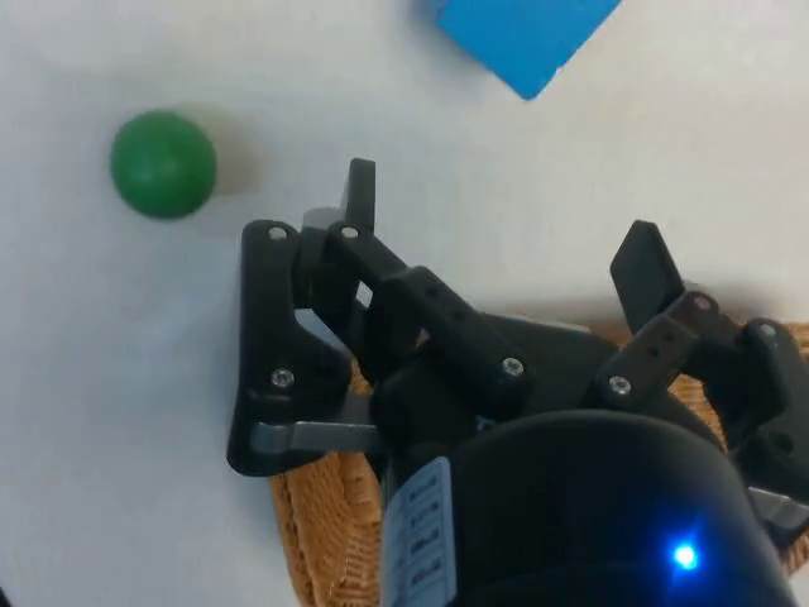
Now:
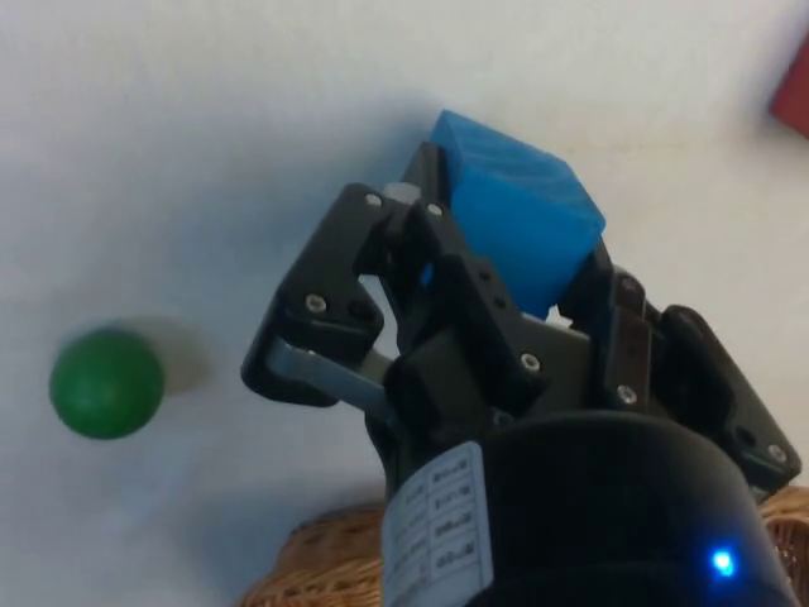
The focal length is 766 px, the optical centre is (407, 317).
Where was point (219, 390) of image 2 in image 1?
[264, 195]
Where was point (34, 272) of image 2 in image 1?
[100, 49]
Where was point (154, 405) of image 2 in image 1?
[206, 188]
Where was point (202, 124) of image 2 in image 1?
out of view
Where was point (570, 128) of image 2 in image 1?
out of view
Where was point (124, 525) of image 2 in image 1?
[165, 335]
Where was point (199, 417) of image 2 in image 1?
[243, 224]
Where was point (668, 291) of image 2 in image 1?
[702, 120]
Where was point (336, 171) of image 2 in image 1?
out of view
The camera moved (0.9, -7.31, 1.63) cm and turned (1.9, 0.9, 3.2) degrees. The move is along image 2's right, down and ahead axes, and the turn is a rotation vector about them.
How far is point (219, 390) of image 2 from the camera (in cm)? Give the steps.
Match in image 1: (264, 195)
Lens distortion: small
With the camera's turn undone = (264, 195) rotated by (-1.9, -0.9, -3.2) degrees = (246, 229)
Shift in y = 229 - 390 = -161 px
Pixels from centre = 229 - 317 = -88 px
Depth = (focal length * move down - pixels from centre * move ahead) / shift = (766 * (-7.31) - (-88) * 1.63) / (-161) = (-5599.46 - (-143.44)) / (-161) = -5456.02 / (-161) = 33.9 cm
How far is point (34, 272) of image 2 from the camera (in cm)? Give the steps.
Match in image 1: (100, 49)
Lens distortion: small
With the camera's turn undone = (100, 49) rotated by (-1.9, -0.9, -3.2) degrees = (76, 93)
Shift in y = 93 - 272 = -179 px
Pixels from centre = 93 - 317 = -224 px
Depth = (focal length * move down - pixels from centre * move ahead) / shift = (766 * (-7.31) - (-224) * 1.63) / (-179) = (-5599.46 - (-365.12)) / (-179) = -5234.34 / (-179) = 29.2 cm
